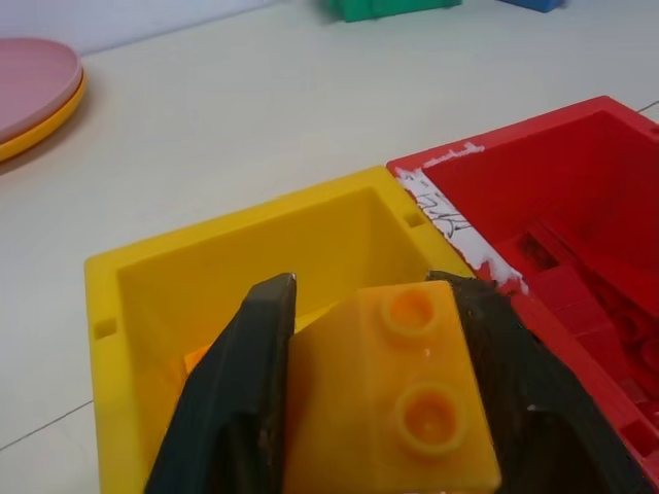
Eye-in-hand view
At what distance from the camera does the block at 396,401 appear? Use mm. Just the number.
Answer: 64
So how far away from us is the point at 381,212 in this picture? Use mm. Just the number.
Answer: 169
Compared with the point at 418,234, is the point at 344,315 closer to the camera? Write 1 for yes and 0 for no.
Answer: 1
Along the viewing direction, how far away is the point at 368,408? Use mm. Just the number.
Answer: 65
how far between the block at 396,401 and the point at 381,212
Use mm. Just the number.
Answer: 112
